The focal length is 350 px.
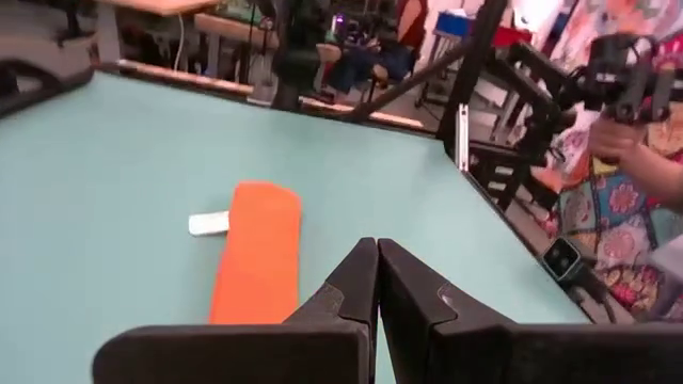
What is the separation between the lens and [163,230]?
0.392 m

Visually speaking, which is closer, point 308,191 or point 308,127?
point 308,191

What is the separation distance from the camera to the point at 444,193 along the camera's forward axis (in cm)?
63.4

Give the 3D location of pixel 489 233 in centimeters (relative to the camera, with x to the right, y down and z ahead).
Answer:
(23.3, 6.2, 55.7)

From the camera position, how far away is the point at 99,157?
468 millimetres

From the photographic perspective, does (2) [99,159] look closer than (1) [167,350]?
No

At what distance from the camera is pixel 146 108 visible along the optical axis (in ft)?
2.057

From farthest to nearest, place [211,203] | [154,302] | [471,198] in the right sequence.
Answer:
[471,198]
[211,203]
[154,302]

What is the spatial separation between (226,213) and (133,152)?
18.7 cm

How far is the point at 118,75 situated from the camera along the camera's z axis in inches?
28.50

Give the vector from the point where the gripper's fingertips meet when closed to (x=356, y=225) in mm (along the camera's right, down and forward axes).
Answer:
(7, 25, 379)

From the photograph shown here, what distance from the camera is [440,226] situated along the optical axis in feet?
1.767

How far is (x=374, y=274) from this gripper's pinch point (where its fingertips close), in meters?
0.030

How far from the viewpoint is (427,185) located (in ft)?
2.121

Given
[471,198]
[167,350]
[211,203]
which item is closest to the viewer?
[167,350]

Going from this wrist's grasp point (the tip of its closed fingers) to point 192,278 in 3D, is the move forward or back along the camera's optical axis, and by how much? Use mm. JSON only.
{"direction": "forward", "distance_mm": 240}

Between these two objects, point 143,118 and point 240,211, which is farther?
point 143,118

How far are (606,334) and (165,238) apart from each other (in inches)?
16.41

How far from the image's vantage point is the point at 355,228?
1.579 feet

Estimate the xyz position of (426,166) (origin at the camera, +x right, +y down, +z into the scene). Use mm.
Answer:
(169, -57, 718)

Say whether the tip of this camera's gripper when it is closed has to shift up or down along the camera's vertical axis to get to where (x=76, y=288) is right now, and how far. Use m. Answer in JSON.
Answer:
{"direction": "down", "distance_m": 0.064}

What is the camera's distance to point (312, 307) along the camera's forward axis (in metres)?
0.064

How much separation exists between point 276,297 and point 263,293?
0.045 feet

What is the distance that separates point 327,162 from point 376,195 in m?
0.115

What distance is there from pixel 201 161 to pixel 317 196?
185 mm

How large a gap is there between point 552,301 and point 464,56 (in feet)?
1.761

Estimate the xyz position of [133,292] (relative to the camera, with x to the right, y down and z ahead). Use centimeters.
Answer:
(-19.6, 9.1, 31.9)
